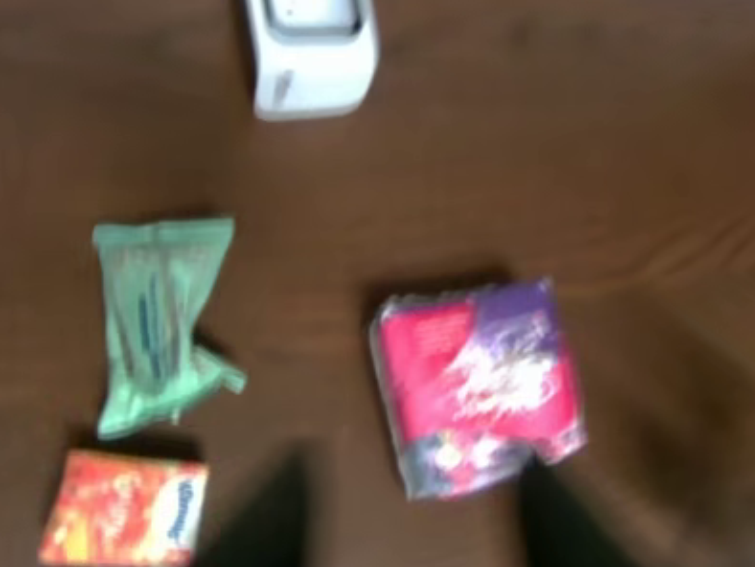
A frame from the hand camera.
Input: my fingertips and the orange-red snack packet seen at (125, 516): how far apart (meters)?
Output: 0.293
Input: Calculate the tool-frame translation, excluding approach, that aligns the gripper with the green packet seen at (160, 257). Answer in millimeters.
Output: left by 146, down by 92
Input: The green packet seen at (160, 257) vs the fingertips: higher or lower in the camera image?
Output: higher
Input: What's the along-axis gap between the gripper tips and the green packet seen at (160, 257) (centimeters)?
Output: 25.4
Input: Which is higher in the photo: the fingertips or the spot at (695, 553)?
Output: the fingertips
